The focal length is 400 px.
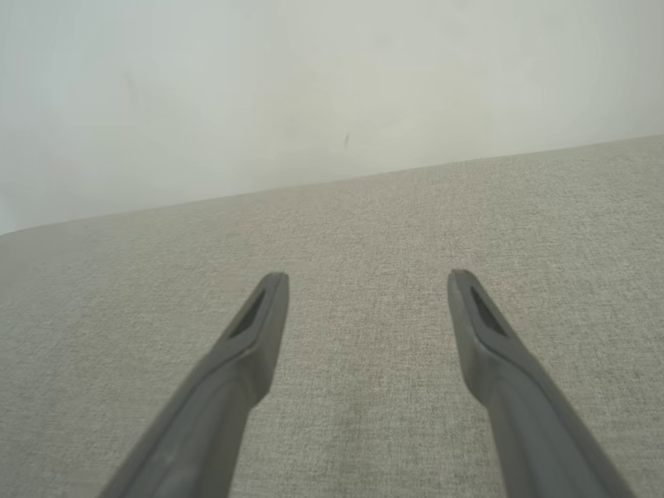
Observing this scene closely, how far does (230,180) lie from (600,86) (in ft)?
1.68

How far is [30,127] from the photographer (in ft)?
2.17

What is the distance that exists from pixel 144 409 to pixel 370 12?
0.47 metres

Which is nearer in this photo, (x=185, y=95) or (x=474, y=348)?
(x=474, y=348)

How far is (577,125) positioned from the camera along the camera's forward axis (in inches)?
18.72

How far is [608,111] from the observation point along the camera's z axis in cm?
45.8

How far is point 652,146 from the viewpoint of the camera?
307mm

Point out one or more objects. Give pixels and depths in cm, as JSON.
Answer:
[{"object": "pale wall", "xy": [382, 55], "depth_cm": 49.6}]

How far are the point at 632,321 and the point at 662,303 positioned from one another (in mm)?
19

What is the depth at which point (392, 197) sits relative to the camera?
0.33m

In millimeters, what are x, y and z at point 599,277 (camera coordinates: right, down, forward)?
(137, 14, 187)

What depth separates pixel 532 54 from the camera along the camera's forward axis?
453 mm

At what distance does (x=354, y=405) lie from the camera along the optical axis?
0.551 ft

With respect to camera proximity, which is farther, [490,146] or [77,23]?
[77,23]

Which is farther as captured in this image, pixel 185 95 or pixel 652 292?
pixel 185 95

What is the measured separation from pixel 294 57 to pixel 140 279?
35.0cm

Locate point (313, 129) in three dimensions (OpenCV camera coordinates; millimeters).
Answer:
(-23, -163, 562)

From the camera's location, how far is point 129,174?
2.171ft
